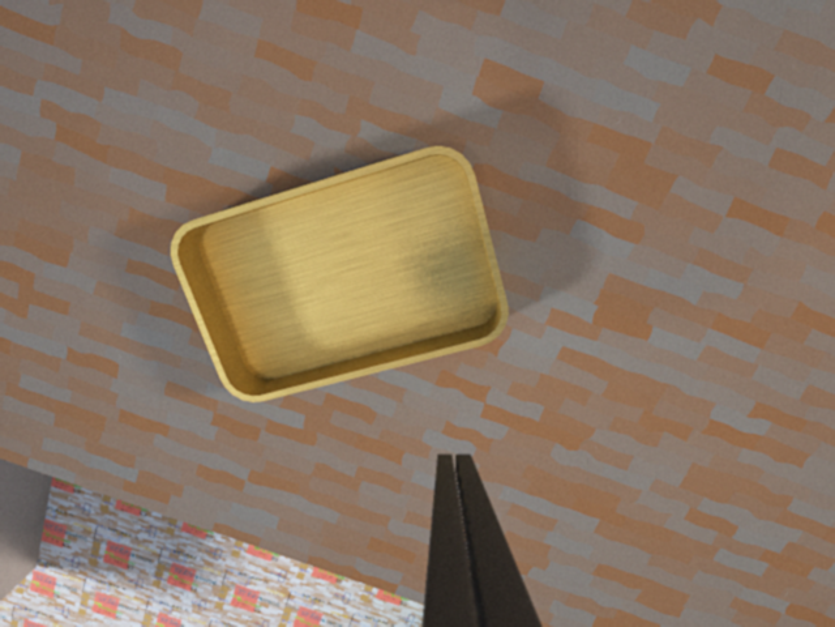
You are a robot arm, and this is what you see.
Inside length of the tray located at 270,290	13 cm
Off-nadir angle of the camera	16°
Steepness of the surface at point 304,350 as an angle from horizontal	0°
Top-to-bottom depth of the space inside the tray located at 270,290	2 cm
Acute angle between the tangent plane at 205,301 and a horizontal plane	90°
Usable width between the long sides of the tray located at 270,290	8 cm
